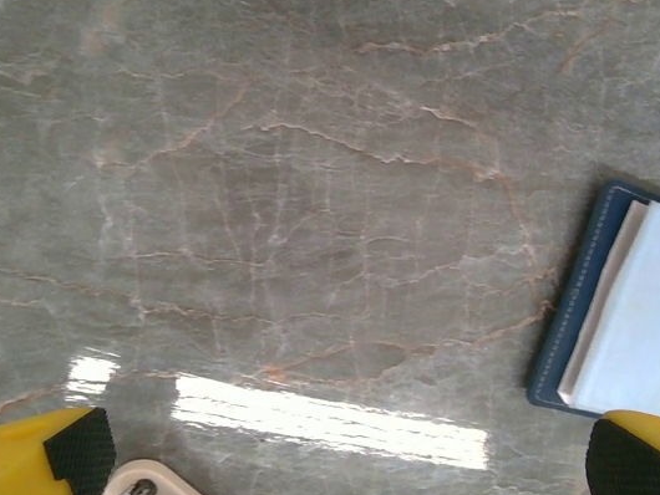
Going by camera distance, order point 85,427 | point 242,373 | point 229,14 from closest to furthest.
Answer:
1. point 85,427
2. point 229,14
3. point 242,373

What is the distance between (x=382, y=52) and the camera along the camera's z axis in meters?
0.19

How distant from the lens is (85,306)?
18.7 centimetres

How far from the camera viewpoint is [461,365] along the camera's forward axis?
21.5 centimetres

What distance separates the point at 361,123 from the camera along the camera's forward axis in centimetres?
19.2

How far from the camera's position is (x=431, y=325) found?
8.26 inches

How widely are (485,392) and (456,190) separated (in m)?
0.09

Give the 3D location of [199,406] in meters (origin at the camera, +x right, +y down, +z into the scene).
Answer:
(-0.053, 0.065, 0.200)

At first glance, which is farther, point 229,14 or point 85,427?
point 229,14

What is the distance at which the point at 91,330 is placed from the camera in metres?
0.19

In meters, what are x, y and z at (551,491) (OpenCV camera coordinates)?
(0.108, 0.120, 0.234)

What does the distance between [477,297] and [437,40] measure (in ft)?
0.35

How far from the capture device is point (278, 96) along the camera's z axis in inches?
7.30

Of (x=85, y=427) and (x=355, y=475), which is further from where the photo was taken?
(x=355, y=475)

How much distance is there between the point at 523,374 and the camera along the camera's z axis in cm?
22.1

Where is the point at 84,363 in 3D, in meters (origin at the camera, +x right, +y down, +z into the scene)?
(-0.095, 0.045, 0.191)

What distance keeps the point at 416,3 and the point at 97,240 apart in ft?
0.49

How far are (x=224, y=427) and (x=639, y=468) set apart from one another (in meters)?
0.16

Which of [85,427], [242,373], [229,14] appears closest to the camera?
[85,427]

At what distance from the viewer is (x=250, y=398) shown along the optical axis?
0.20 metres

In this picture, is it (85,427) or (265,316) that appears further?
(265,316)

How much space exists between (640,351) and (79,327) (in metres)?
0.24

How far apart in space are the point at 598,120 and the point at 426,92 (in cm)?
7.8
